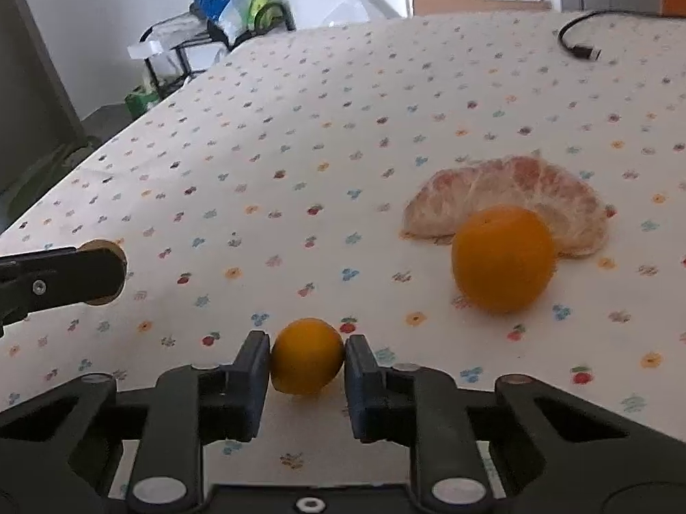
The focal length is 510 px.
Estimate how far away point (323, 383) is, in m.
0.130
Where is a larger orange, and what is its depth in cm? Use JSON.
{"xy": [503, 260], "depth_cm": 16.3}
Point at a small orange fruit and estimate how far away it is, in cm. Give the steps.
Position in the image: (307, 355)
Opposite edges: (307, 318), (307, 396)
Size in pixels = 396 - 318 = 78 px
Physical size: about 2.1 cm
Distance = focal length * physical size / size in pixels = 510 * 2.1 / 78 = 13.7 cm
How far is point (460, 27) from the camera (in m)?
0.418
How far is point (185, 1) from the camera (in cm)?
197.3
